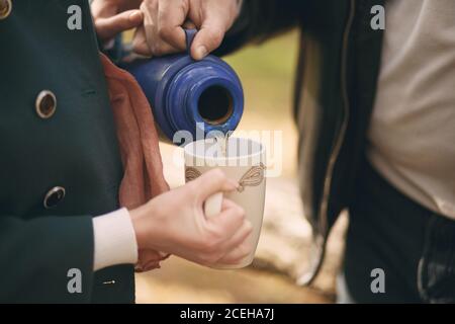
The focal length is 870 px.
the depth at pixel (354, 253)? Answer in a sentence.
The estimated depth of pixel (354, 253) from the camera is 119.7 centimeters.
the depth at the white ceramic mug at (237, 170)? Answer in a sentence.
The estimated depth of the white ceramic mug at (237, 170) from the camera is 82.2 centimeters.
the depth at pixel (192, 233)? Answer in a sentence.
The estimated depth of pixel (192, 233) from the camera is 76.7 centimeters.
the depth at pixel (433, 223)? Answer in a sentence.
The estimated depth of pixel (433, 223) from the camera is 103.7 centimeters.
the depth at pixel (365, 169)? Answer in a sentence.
The estimated depth of pixel (365, 169) from the camera is 114.2 centimeters.
